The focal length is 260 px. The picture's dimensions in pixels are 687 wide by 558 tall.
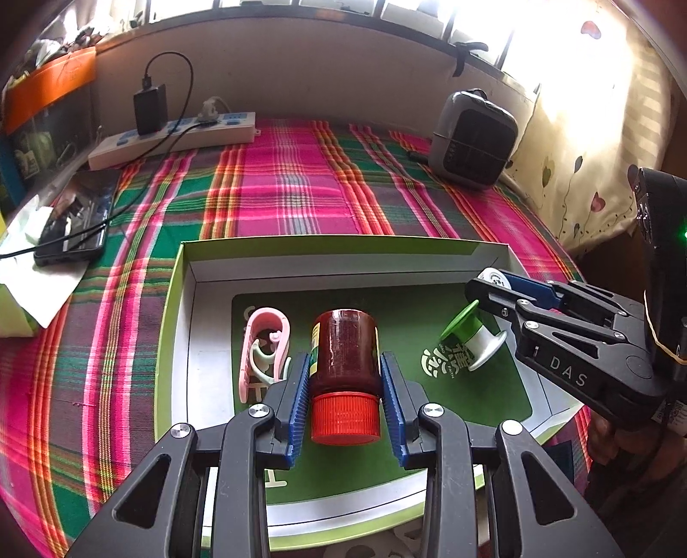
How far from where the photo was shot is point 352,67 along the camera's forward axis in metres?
0.335

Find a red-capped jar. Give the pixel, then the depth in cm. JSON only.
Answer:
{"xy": [345, 348], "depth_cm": 10.5}

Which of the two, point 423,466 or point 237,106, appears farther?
point 237,106

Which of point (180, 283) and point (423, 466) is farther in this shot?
point (180, 283)

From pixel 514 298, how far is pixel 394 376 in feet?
0.318

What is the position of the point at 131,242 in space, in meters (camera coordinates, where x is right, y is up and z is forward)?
(-0.170, 0.040, 0.160)

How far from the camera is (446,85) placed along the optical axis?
1.210ft

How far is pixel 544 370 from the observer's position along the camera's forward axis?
8.7 cm

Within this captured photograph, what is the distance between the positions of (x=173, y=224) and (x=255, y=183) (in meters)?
0.089

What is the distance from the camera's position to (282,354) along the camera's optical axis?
0.392 ft

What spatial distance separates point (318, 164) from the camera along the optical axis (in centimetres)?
28.0

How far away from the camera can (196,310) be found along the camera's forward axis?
0.141 metres

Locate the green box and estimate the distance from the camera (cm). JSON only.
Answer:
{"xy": [172, 301], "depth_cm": 10.9}

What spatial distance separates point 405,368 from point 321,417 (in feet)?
0.228

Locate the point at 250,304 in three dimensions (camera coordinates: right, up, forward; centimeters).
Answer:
(-5.5, -0.7, 15.2)

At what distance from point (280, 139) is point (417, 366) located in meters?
0.326

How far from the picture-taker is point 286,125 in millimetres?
355

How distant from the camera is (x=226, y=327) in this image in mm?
140

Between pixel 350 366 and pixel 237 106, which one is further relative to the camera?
pixel 237 106
